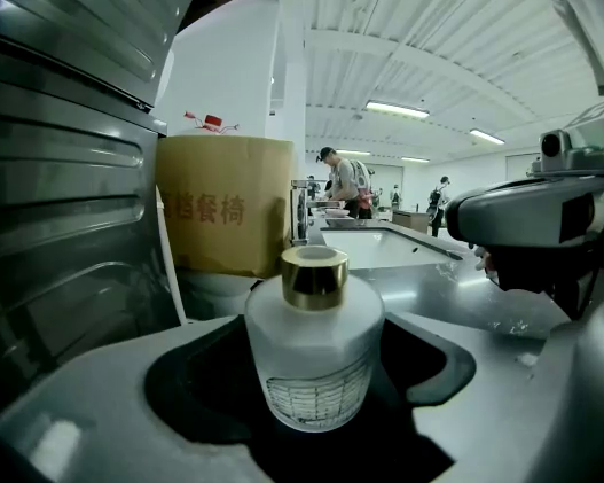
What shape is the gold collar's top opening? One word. Round
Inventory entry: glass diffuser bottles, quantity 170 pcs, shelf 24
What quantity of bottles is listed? The listed quantity is 170 pcs.
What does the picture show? A frosted bottle with a gold collar stands between black gripper fingers, with a cardboard box, a sink counter and people in a bright white room behind it.
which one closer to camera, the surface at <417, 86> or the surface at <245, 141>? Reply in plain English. The closer one is the surface at <245, 141>.
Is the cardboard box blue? No, it's brown.
